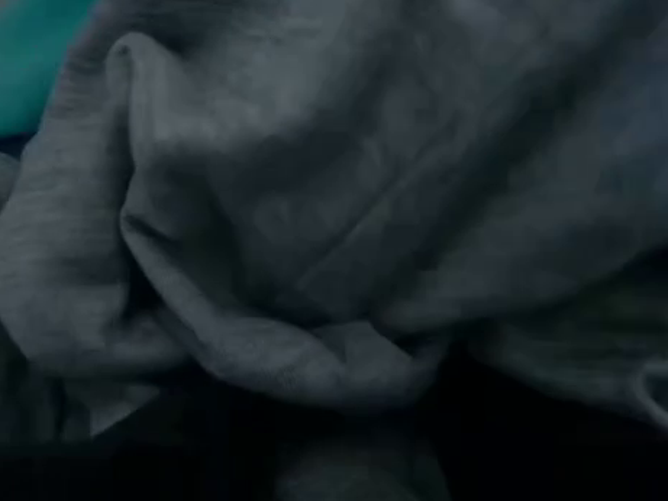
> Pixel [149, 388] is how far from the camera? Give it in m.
About 0.089 meters
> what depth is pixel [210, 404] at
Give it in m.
About 0.064 meters
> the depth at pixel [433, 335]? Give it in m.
About 0.081 meters
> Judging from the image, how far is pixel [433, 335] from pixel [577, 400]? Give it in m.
About 0.023 meters
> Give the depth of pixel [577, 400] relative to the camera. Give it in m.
About 0.069 meters
